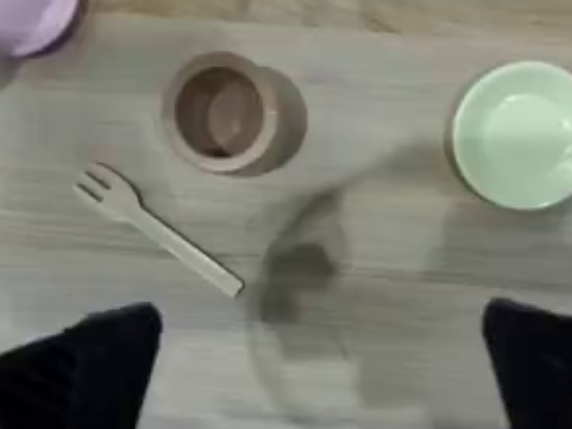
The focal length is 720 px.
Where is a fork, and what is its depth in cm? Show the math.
Location: (161, 236)
Edges: (82, 173), (243, 288)
Apparent size = sqrt((243 - 82)^2 + (288 - 173)^2) = 198 px
True size ≈ 11.5 cm
Distance = focal length * true size / apparent size = 720 * 11.5 / 198 = 41.8 cm
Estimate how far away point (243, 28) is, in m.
0.403
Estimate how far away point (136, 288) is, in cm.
41.9
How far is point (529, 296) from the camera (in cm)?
40.6
